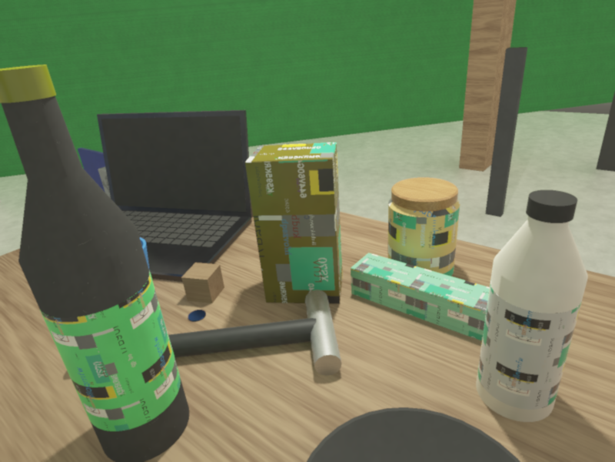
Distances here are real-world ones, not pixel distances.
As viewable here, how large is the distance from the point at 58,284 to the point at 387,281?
33.5 centimetres

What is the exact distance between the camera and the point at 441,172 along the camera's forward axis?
278.0 centimetres

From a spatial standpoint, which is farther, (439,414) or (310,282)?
(310,282)

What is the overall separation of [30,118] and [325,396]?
31.8 centimetres

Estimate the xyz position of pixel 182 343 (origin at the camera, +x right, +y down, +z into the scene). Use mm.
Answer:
(-131, 117, 435)

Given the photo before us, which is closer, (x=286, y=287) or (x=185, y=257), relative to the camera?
(x=286, y=287)

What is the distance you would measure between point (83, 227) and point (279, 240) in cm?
24.5

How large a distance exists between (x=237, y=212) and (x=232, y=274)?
0.181 metres

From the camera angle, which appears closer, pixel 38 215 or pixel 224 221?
pixel 38 215

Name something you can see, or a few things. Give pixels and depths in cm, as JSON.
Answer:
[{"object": "jar", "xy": [423, 223], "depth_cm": 48.6}, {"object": "bottle", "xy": [91, 282], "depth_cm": 26.7}, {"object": "box", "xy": [422, 293], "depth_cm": 45.8}]

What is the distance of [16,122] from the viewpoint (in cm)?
24.0

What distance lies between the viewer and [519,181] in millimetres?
2527

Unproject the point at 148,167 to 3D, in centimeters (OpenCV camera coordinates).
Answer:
(-29.6, -11.8, 77.2)

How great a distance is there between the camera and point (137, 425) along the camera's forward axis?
324 mm

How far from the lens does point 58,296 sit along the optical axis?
0.871ft

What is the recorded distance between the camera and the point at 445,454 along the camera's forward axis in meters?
0.316

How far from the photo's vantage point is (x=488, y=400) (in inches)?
14.17

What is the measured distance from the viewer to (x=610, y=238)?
184.3 cm
